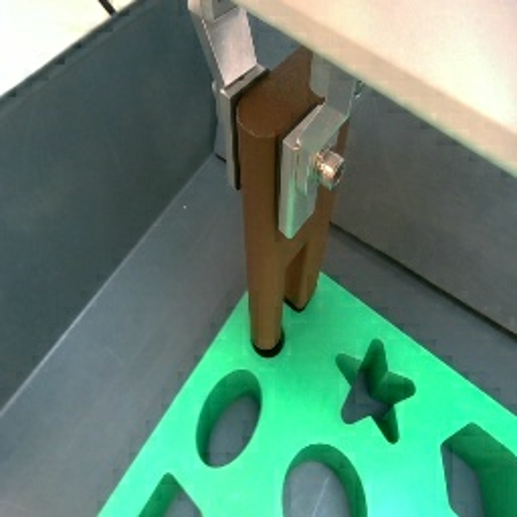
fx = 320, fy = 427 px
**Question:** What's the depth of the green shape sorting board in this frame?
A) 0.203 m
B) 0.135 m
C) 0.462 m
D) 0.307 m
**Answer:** A)

